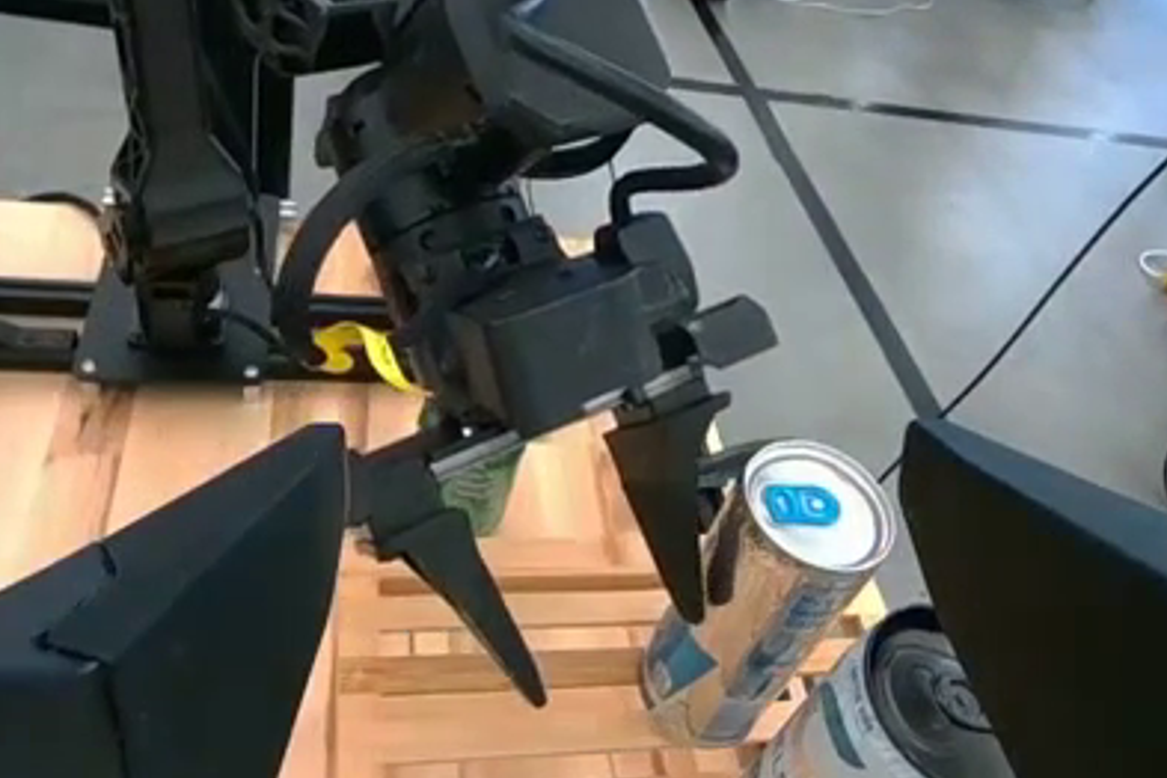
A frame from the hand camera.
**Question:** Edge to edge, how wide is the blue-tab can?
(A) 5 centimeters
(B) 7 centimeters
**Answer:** (A)

